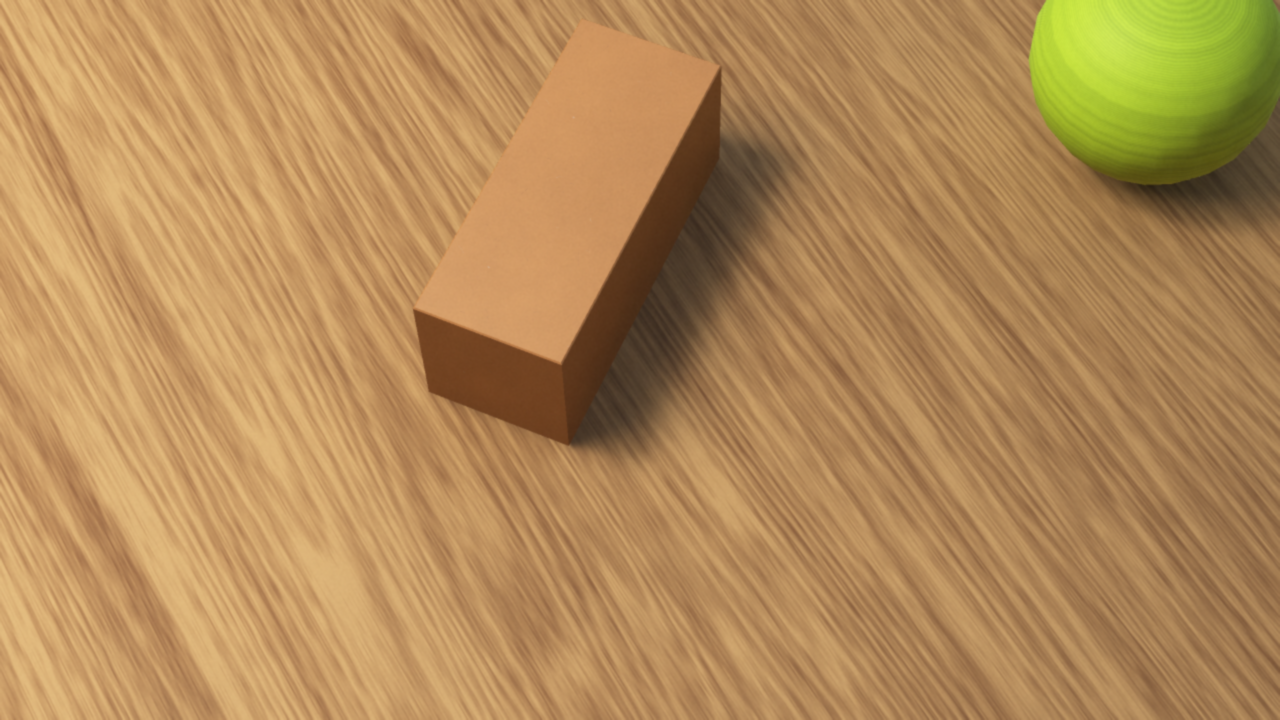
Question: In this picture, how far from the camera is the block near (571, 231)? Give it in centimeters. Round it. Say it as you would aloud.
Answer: sixty-one centimetres

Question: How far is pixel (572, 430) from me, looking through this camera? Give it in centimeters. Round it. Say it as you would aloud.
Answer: sixty-three centimetres

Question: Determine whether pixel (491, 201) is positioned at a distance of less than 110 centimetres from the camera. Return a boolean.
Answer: true

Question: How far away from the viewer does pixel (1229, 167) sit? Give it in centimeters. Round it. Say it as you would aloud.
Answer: sixty-eight centimetres

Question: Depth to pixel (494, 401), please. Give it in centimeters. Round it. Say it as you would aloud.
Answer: sixty-three centimetres

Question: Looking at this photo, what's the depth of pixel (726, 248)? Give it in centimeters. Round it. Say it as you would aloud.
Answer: sixty-seven centimetres

